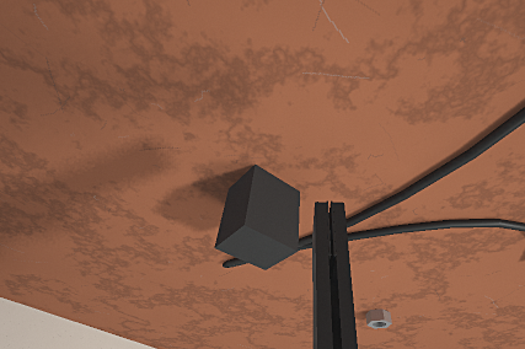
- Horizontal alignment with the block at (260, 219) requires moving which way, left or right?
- I'm going with left.
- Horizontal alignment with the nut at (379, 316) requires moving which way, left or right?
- I'm going with right.
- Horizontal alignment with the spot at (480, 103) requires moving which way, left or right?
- I'm going with right.
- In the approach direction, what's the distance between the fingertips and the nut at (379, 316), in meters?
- 0.062 m in the pointing direction.
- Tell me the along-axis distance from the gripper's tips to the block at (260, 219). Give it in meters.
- Approx. 0.039 m.
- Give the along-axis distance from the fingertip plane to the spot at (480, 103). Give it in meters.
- Around 0.081 m to go.
